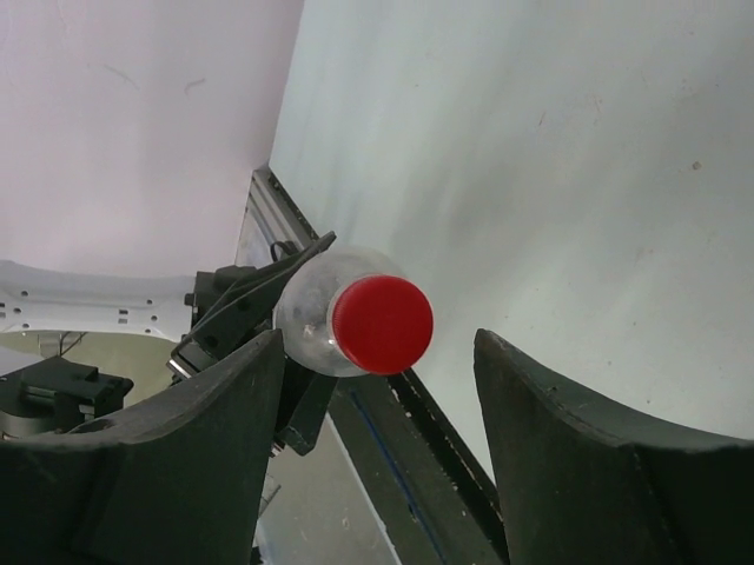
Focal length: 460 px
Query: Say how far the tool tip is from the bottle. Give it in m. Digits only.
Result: 0.008
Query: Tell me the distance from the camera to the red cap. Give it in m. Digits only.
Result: 0.140
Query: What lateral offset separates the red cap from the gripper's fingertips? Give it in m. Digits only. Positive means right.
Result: 0.001
